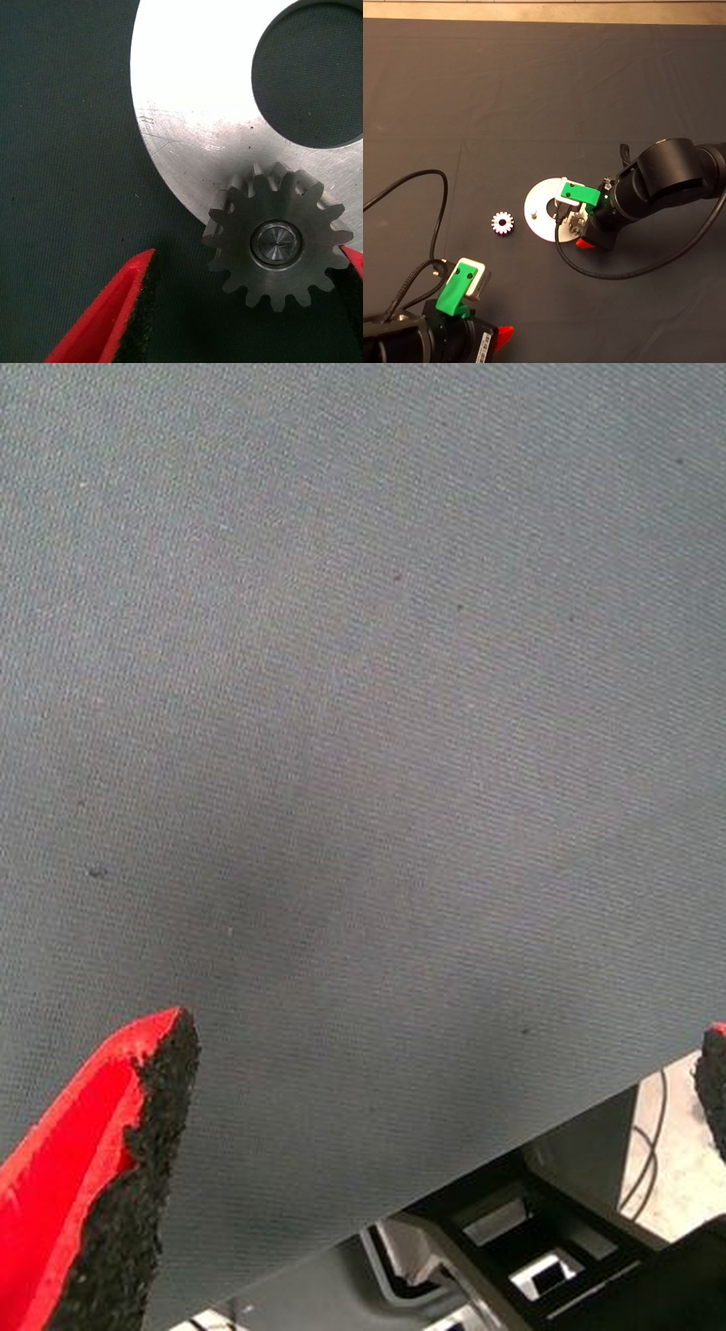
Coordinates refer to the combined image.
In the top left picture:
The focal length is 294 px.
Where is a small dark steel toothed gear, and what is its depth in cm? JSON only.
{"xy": [277, 243], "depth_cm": 8.1}
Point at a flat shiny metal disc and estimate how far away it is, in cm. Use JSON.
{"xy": [202, 121], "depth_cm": 10.7}
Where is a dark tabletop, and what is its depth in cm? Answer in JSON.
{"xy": [53, 152], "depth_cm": 12.0}
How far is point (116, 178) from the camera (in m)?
0.12
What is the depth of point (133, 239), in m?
0.12
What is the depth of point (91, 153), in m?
0.12
